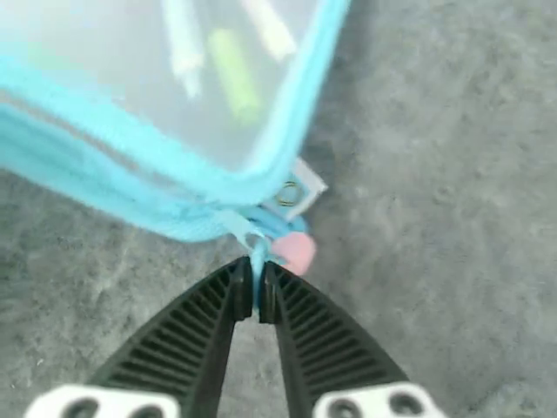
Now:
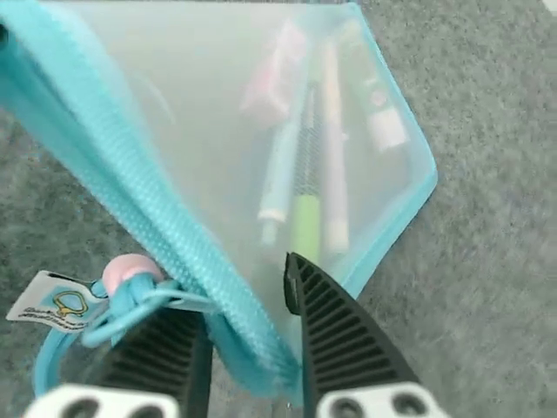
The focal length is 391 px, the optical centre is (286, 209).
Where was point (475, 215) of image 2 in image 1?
[495, 74]
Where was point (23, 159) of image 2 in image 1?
out of view
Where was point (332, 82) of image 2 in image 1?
out of view
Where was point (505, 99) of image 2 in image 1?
out of view
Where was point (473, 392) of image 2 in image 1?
[533, 269]
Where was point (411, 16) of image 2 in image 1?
out of view
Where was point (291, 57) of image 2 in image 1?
out of view
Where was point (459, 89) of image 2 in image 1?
out of view
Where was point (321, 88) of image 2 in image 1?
out of view
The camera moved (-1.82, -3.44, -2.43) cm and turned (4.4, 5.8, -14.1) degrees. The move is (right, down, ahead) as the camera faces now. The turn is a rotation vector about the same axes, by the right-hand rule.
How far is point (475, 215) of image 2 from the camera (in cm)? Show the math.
Match in image 1: (495, 74)
Lens distortion: small
With the camera's turn undone = (495, 74) rotated by (-4.4, -5.8, 14.1) degrees = (465, 158)
Disparity in y = 158 − 215 = -57 px
Pixels from centre = 158 − 209 = -51 px
Depth = (focal length × move down − pixels from centre × move ahead) / disparity = (391 × (-3.44) − (-51) × (-2.43)) / (-57) = (-1345.04 − 123.93) / (-57) = -1468.97 / (-57) = 25.8 cm
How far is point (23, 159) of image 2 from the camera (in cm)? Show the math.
Match in image 1: out of view, so can't triangulate
Depth ≈ 20.4 cm
